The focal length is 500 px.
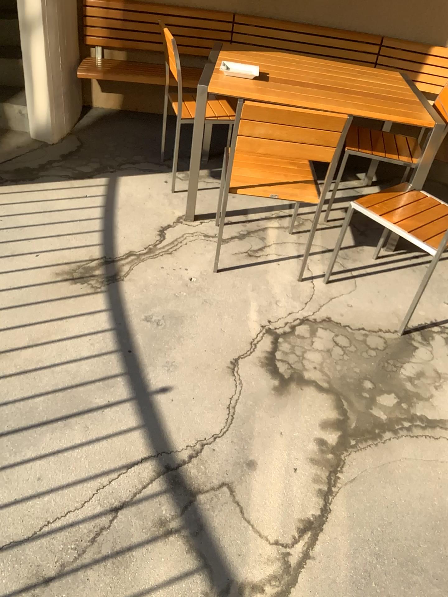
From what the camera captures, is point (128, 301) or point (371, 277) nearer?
point (128, 301)

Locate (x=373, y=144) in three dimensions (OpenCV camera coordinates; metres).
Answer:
(0.92, -0.94, 3.09)

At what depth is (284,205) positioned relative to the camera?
314 centimetres

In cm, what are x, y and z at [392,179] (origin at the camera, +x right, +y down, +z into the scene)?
(119, -84, 357)

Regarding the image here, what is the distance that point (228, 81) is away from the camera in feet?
8.12

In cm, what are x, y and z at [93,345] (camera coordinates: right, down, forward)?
(-53, 19, 200)

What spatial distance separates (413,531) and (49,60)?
3.15m

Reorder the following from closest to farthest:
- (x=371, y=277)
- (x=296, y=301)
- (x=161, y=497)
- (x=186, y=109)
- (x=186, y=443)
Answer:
(x=161, y=497)
(x=186, y=443)
(x=296, y=301)
(x=371, y=277)
(x=186, y=109)

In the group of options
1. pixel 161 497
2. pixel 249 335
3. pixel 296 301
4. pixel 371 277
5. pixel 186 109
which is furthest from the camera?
pixel 186 109

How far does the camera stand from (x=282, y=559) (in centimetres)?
144

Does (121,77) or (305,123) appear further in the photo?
(121,77)

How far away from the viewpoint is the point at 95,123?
3713 mm

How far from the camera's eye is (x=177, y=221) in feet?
9.24

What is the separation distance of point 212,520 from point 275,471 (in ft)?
0.91

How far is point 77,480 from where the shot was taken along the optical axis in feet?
5.07

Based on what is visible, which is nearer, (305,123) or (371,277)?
(305,123)

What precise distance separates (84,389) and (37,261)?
834mm

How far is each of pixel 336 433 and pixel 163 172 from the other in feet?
6.93

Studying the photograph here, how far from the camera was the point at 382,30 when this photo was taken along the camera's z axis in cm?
363

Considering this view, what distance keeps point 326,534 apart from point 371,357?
0.85m

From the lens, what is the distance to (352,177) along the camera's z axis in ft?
11.3

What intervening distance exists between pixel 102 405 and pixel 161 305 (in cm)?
59

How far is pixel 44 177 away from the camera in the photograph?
3006 millimetres
